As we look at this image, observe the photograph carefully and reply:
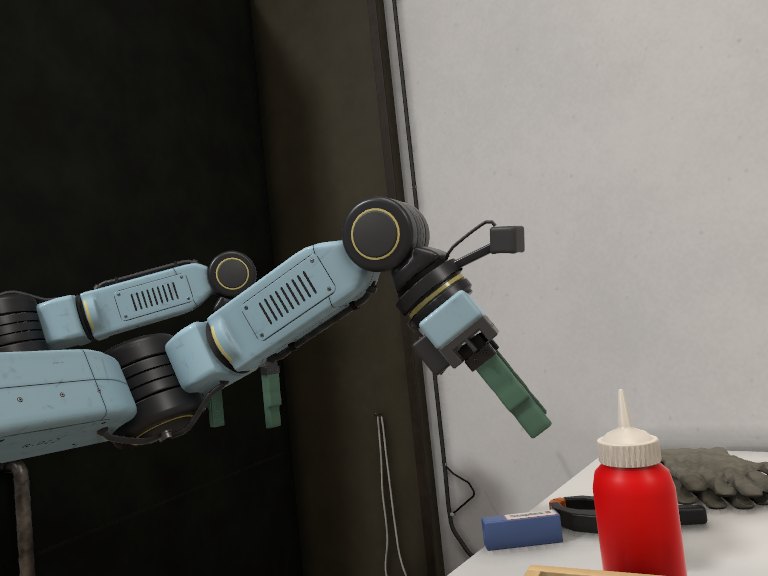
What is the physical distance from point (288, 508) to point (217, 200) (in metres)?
0.730

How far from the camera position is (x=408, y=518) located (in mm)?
1283

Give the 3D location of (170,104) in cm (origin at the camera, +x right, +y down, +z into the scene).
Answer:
(-43.2, -37.2, 123.7)

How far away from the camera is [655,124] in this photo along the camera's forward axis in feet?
3.360

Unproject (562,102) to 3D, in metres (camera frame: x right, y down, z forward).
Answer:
(0.326, -0.339, 1.116)

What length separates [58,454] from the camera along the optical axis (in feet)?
3.022

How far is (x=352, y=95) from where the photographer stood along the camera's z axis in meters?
1.363

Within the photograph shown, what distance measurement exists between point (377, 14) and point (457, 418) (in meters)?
0.875

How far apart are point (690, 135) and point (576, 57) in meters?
0.250

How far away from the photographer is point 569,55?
3.635 feet

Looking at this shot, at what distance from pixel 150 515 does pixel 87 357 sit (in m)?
0.638

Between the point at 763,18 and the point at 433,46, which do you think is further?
the point at 433,46

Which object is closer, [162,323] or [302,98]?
[162,323]

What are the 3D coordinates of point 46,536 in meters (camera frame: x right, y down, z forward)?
(-0.491, 0.361, 0.888)

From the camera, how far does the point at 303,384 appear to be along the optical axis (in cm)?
145.5

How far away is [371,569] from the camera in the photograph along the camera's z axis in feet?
4.399

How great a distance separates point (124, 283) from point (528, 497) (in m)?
0.815

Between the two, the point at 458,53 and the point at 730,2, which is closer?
the point at 730,2

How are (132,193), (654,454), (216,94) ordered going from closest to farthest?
(654,454), (132,193), (216,94)

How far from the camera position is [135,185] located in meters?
1.126

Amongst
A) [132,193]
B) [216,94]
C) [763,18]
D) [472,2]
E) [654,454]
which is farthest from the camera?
[216,94]

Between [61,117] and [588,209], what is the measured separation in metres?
0.907

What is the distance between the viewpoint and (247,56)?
4.950ft
